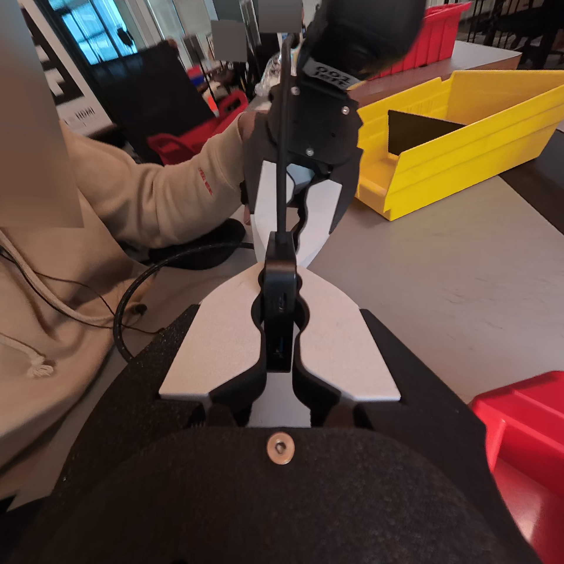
point (550, 465) ↔ point (125, 88) distance (metres): 1.35
point (460, 296) ↔ point (241, 303) distance (metres): 0.25
point (556, 74) ↔ point (434, 475) distance (metres): 0.54
point (460, 296) depth (from camera) (metres): 0.25
range delta point (211, 87) minus point (125, 88) (metres): 2.81
camera-nearest of point (556, 74) and point (550, 465): point (550, 465)
point (241, 303) z-depth (metres): 0.10
